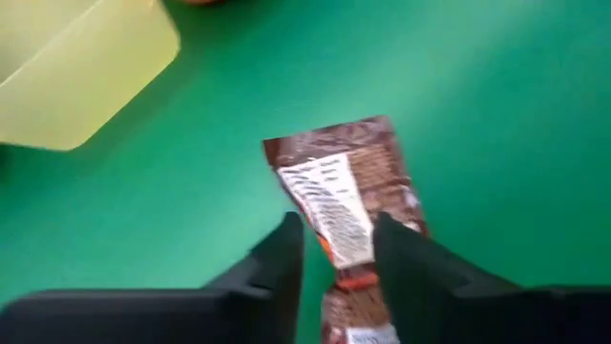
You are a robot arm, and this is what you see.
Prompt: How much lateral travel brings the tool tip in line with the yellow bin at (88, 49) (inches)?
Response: left by 4.8 inches

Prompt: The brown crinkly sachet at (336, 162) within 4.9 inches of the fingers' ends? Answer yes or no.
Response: yes

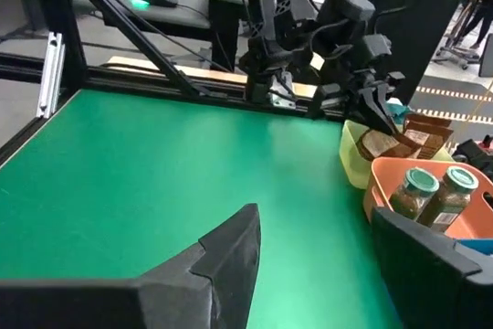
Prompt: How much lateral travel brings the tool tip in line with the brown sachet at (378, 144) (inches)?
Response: right by 5.4 inches

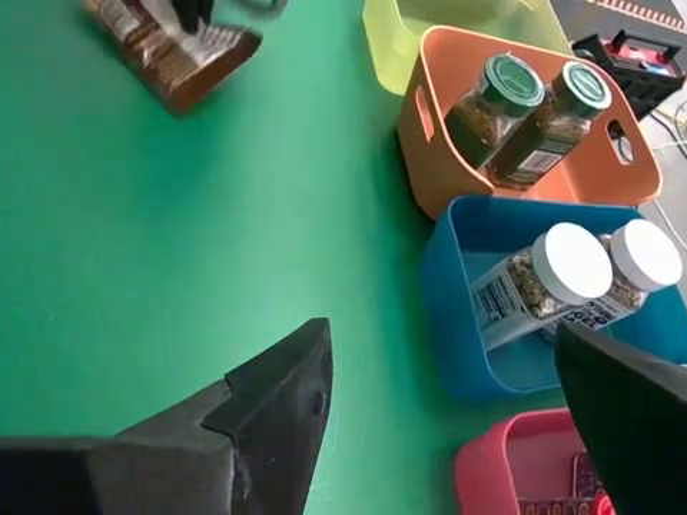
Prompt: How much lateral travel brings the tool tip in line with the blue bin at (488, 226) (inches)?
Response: right by 1.9 inches

